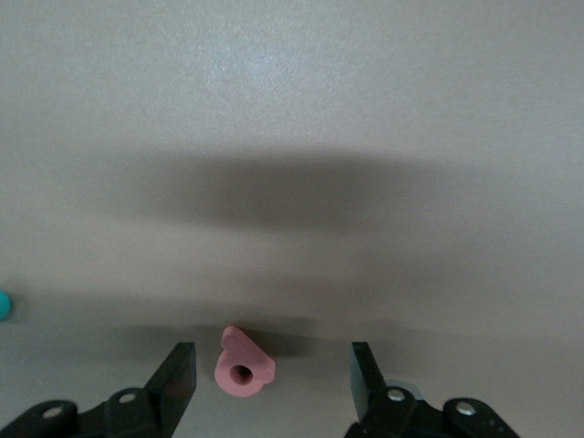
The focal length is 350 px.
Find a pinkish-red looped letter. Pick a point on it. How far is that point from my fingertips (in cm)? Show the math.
Where the fingertips would meet: pixel (272, 356), depth ~ 16.4 cm
Pinkish-red looped letter: pixel (243, 362), depth ~ 17.0 cm
Ahead = object depth - fingertip depth = 17.0 - 16.4 = 0.6 cm
Right of the fingertips ~ -1.5 cm
Down from the fingertips ~ 0.5 cm
Total distance = sqrt(ahead**2 + right**2 + down**2) = sqrt(0.6**2 + (-1.5)**2 + 0.5**2) = 1.7 cm
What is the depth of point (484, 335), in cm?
17.6
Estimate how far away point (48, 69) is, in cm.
13.6
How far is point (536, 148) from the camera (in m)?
0.151
